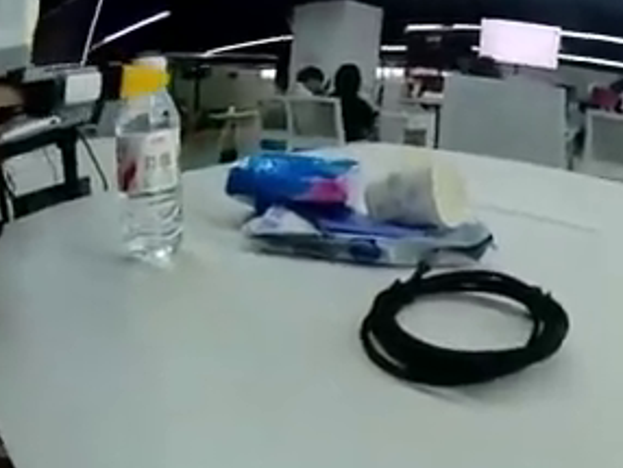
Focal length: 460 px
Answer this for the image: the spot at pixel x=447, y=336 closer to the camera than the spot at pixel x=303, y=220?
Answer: yes
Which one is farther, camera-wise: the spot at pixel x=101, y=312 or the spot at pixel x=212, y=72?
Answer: the spot at pixel x=212, y=72
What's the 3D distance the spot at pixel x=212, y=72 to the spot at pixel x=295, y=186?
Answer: 6.047 m
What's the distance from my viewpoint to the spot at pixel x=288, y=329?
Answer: 0.277 m
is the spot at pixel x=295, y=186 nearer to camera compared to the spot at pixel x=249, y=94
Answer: yes
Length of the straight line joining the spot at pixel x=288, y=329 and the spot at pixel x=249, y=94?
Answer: 6.113 m
